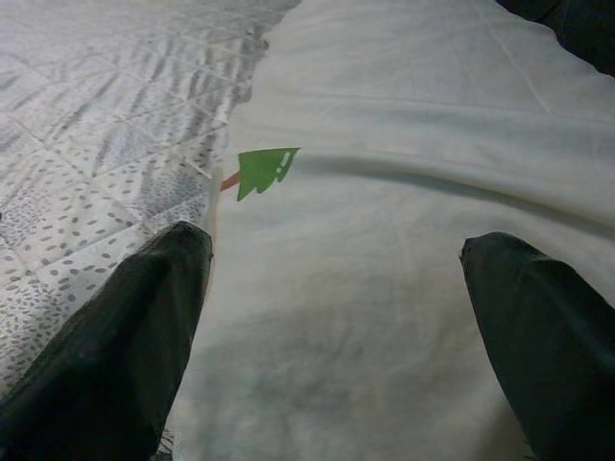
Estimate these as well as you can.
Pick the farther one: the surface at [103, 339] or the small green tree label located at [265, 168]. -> the small green tree label located at [265, 168]
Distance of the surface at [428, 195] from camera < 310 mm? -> yes
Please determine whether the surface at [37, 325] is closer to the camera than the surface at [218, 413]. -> no
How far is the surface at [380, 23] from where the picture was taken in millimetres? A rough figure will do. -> 319 mm
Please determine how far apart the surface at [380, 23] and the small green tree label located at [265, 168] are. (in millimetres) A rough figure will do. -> 179 mm
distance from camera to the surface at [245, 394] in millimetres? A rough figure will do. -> 195 mm
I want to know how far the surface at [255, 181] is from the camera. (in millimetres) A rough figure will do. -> 230 mm
